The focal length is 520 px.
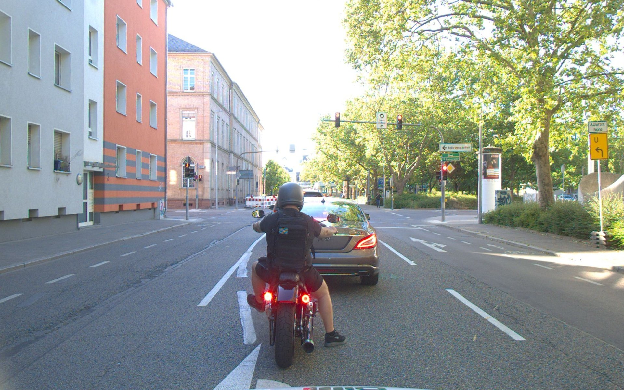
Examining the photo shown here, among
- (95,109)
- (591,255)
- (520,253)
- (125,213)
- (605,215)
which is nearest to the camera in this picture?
(591,255)

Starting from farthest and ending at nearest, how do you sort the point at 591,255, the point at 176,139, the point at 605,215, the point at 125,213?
the point at 176,139 > the point at 125,213 > the point at 605,215 > the point at 591,255

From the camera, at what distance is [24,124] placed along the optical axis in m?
15.6

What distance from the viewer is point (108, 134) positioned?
2216 centimetres

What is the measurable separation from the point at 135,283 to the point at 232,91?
2092 inches

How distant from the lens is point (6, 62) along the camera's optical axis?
14897 mm

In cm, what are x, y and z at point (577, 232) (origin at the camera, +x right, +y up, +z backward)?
(855, -129, -1724)

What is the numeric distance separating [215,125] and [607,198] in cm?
4009

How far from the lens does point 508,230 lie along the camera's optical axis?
70.2ft

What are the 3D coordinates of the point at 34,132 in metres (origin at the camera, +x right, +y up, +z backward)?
(-8.91, 1.80, -16.53)

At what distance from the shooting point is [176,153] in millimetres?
48074

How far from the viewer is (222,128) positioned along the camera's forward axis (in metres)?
56.5

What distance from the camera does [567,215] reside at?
17867 mm

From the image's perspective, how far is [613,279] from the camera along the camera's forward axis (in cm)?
1016

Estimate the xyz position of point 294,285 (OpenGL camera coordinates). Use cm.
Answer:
(-19, -74, -437)

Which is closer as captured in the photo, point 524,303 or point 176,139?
point 524,303

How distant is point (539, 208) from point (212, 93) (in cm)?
3619

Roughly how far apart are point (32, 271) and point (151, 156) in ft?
63.4

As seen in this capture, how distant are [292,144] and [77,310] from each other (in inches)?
1781

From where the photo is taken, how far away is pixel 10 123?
49.0ft

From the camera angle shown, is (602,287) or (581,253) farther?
(581,253)

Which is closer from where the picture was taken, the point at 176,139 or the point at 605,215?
the point at 605,215

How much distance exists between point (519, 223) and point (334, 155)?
55027mm
